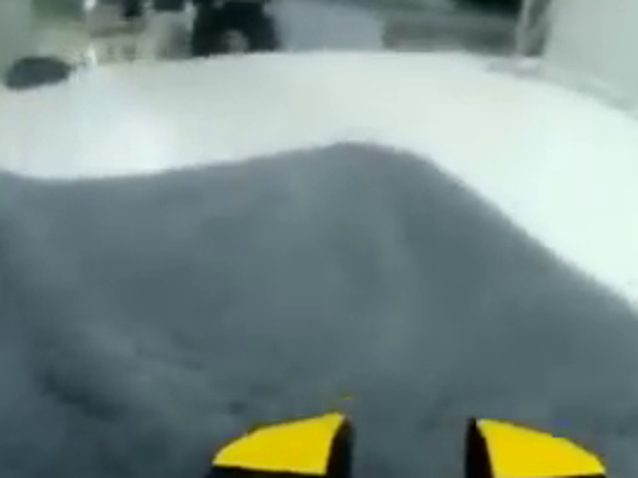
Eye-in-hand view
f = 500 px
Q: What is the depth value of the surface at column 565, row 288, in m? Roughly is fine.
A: 0.24
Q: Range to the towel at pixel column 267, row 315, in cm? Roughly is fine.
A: 21
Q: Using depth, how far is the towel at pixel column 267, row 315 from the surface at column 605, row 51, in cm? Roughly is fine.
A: 272
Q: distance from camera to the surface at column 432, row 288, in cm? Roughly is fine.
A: 23
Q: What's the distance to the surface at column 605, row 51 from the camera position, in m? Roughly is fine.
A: 2.23
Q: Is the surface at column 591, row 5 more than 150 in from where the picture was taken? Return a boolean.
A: false
